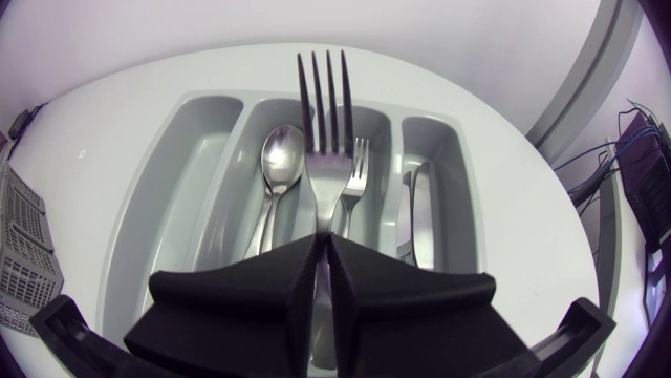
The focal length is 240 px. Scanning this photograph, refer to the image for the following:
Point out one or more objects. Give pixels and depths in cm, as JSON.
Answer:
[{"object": "spoon", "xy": [279, 159], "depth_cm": 21.1}, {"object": "upright fork", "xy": [329, 168], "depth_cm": 10.3}, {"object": "knife", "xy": [414, 215], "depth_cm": 20.4}]

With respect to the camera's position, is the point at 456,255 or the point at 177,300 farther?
the point at 456,255

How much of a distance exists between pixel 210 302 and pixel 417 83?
371 millimetres

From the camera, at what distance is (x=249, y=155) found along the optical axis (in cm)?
20.3

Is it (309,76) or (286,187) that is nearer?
(286,187)

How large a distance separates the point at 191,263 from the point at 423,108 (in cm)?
31.0

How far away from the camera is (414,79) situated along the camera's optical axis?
333mm

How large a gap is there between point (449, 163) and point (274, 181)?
0.161 metres

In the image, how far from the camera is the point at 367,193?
210 millimetres

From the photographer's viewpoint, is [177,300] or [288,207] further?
[288,207]

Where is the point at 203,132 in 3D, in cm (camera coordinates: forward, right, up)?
(24.0, -13.7, 4.9)

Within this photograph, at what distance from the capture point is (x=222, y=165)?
0.166 meters

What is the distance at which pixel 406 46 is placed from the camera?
401mm

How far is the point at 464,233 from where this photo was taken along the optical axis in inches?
6.14

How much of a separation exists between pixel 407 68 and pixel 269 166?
0.288 metres

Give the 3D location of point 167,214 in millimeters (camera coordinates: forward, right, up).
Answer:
(194, -155, -37)

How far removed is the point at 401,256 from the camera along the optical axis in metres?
0.182

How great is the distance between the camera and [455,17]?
327mm
